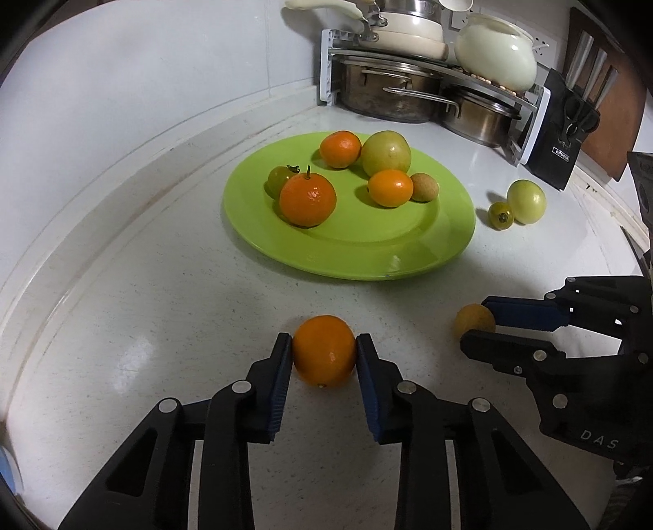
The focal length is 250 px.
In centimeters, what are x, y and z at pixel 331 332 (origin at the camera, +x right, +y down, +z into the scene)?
(0.3, 2.5, 10.9)

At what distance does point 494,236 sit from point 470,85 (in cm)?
42.2

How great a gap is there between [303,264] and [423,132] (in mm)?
364

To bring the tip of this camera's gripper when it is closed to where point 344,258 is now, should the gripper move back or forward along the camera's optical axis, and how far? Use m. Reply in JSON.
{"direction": "forward", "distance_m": 0.022}

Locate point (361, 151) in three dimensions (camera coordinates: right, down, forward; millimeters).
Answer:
(36, -120, 217)

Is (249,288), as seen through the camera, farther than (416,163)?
No

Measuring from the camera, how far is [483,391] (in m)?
0.115

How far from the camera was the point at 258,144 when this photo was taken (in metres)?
0.291

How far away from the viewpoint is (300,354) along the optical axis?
0.106 m

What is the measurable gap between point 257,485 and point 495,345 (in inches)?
5.30

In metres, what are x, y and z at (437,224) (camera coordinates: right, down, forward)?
(0.089, -0.041, 0.181)

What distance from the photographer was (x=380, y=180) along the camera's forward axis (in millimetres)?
183

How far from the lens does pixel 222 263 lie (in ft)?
0.551

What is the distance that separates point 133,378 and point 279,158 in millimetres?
232

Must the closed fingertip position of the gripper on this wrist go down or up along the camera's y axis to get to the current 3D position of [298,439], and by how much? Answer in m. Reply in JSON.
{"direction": "down", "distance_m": 0.045}

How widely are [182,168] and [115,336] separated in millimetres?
197

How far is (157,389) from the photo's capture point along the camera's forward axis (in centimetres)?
11.1

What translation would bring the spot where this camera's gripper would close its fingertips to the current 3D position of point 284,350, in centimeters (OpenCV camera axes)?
(-1.7, -0.3, -2.8)

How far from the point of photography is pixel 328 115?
1.217 ft

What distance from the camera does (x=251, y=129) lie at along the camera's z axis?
0.301 metres

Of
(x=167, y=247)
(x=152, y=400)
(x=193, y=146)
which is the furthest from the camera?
(x=193, y=146)

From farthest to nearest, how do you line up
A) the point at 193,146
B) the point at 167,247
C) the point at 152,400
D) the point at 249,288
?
the point at 193,146 → the point at 167,247 → the point at 249,288 → the point at 152,400

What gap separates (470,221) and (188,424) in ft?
0.719

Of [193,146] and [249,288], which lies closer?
[249,288]

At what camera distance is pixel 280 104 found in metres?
0.327

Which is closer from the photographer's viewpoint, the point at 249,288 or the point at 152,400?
the point at 152,400

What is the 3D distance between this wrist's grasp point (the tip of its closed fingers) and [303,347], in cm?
2.6
